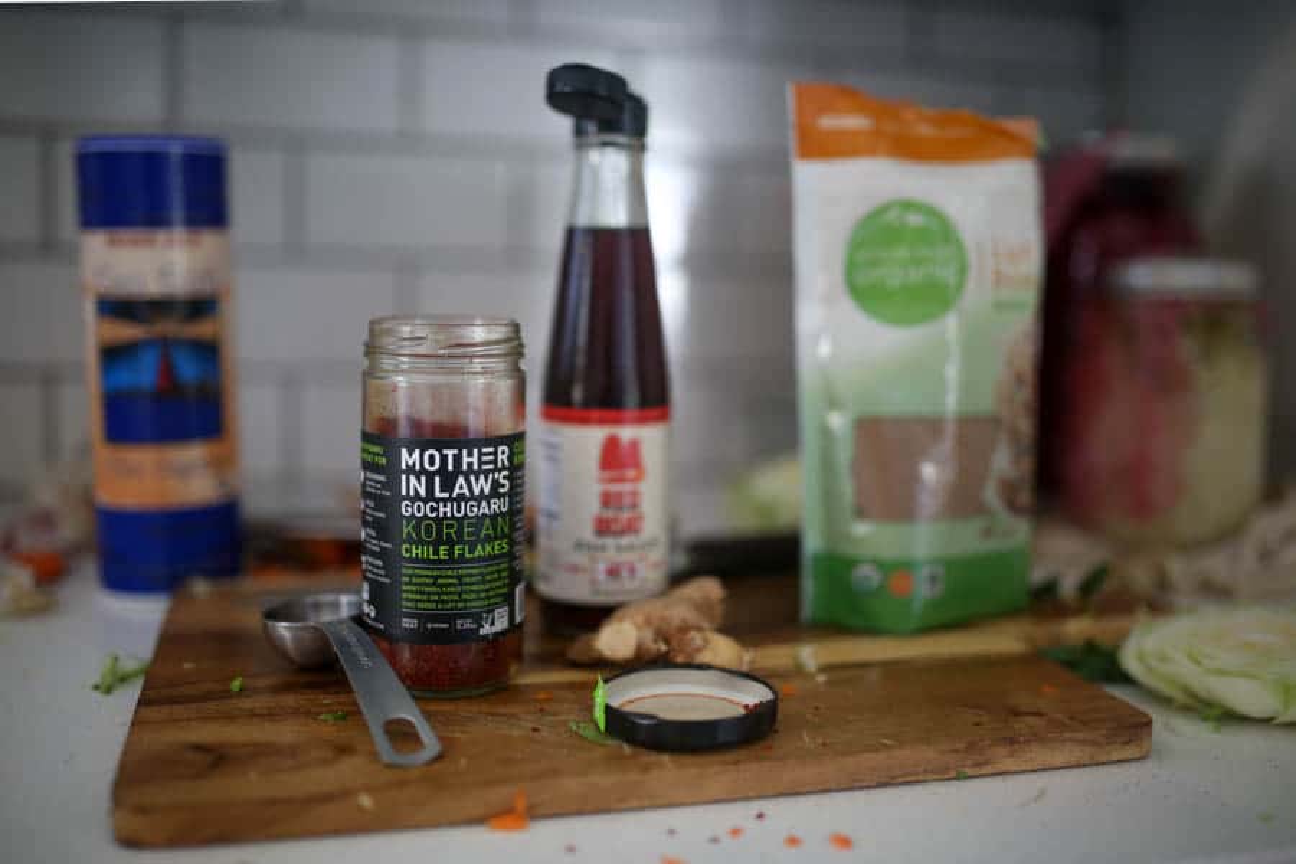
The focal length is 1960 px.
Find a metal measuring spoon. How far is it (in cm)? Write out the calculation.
Pixel: (359, 661)
Opposite edges: (290, 601), (435, 758)
Size in pixels = sqrt((435 - 290)^2 + (758 - 601)^2) = 214 px
Physical size: about 7.5 cm
Distance from the camera = focal length * physical size / size in pixels = 1960 * 7.5 / 214 = 68.7 cm
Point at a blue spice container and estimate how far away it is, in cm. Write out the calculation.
Pixel: (159, 356)
Opposite edges: (150, 136), (167, 589)
Size in pixels = sqrt((167 - 150)^2 + (589 - 136)^2) = 453 px
Physical size: about 18.8 cm
Distance from the camera = focal length * physical size / size in pixels = 1960 * 18.8 / 453 = 81.3 cm
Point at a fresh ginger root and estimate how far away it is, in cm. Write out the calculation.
Pixel: (667, 630)
Opposite edges: (572, 645), (719, 622)
Size in pixels = sqrt((719 - 572)^2 + (645 - 622)^2) = 149 px
Physical size: about 5.4 cm
Distance from the camera = focal length * physical size / size in pixels = 1960 * 5.4 / 149 = 71.0 cm
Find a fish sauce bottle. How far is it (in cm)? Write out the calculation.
Pixel: (602, 376)
Opposite edges: (594, 627), (606, 74)
Size in pixels = sqrt((606 - 594)^2 + (627 - 74)^2) = 553 px
Physical size: about 21.3 cm
Distance from the camera = focal length * physical size / size in pixels = 1960 * 21.3 / 553 = 75.5 cm
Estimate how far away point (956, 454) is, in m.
0.782
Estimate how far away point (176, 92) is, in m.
0.977
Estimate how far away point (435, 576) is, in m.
0.668
